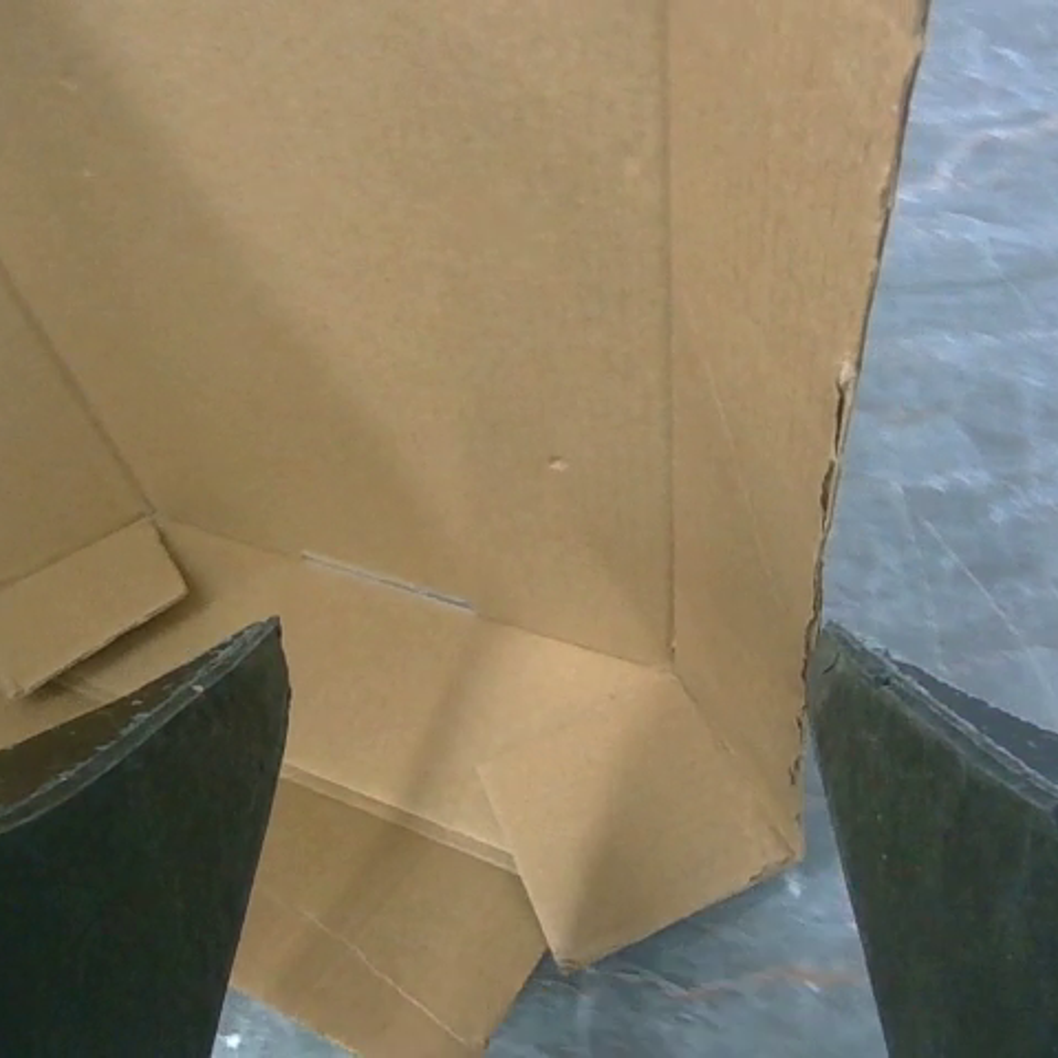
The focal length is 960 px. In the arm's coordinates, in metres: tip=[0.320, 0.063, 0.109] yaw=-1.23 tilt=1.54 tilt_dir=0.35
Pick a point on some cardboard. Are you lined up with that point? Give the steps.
Cardboard: pixel (316, 314)
Where the gripper would land if lowered vertically: (598, 841)
Offset right in the picture ≈ -0.048 m
Offset up in the picture ≈ 0.079 m
Picture right, in the arm's axes = (cos(yaw), sin(yaw)) = (cos(-1.23), sin(-1.23)) = (0.334, -0.942)
Picture up, in the arm's axes = (-sin(yaw), cos(yaw)) = (0.942, 0.334)
Move = offset right × picture right + offset up × picture up = -0.048 × (0.334, -0.942) + 0.079 × (0.942, 0.334) = (0.058, 0.072) m
New position = tip + move = (0.320, 0.063) + (0.058, 0.072) = (0.378, 0.135) m
Length of the move = √(0.058² + 0.072²) = 0.092 m
Lined up (within 0.02 m)? 0.092 ≥ 0.02, so no
